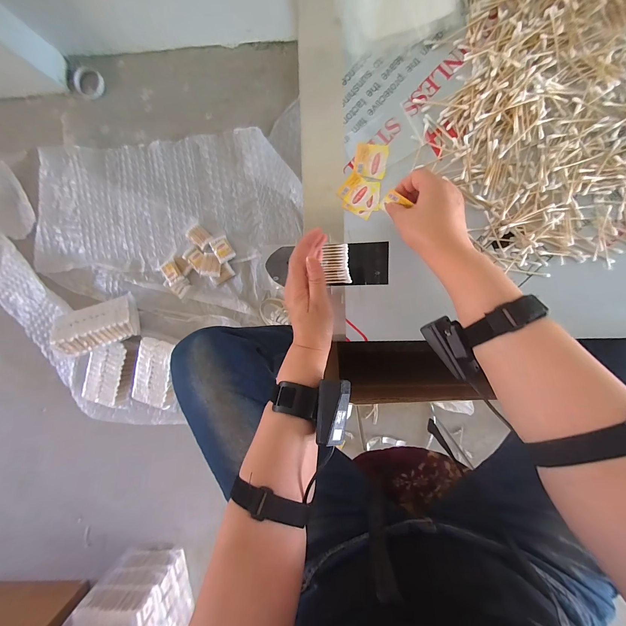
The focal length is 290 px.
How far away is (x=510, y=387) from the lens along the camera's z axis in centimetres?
26.7

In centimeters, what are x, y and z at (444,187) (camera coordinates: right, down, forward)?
(13.9, -13.3, 30.3)

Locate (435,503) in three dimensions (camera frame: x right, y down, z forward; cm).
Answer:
(20.2, 31.4, 47.0)

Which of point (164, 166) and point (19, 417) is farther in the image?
point (19, 417)

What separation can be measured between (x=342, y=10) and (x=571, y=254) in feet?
1.444

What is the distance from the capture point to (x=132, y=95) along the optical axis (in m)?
0.862

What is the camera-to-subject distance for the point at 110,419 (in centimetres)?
95.0

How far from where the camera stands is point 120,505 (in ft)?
3.637

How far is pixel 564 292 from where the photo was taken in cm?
39.9

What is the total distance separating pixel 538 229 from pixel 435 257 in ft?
0.660

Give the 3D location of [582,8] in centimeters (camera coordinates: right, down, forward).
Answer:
(33.1, -37.5, 35.2)

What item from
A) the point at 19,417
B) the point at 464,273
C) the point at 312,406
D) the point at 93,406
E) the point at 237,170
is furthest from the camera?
the point at 19,417

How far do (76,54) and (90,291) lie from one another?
68.9 centimetres

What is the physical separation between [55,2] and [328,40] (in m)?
0.866

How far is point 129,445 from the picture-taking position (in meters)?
1.174

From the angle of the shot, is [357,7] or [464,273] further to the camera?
[357,7]

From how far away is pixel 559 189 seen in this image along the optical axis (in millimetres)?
374

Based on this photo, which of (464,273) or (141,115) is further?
(141,115)

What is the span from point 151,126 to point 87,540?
143.8 centimetres

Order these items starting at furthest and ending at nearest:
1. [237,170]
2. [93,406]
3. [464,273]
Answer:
[93,406] → [237,170] → [464,273]

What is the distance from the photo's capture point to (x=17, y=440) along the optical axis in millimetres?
1103

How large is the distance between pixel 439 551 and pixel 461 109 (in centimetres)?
53.9

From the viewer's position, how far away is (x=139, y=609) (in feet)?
2.598
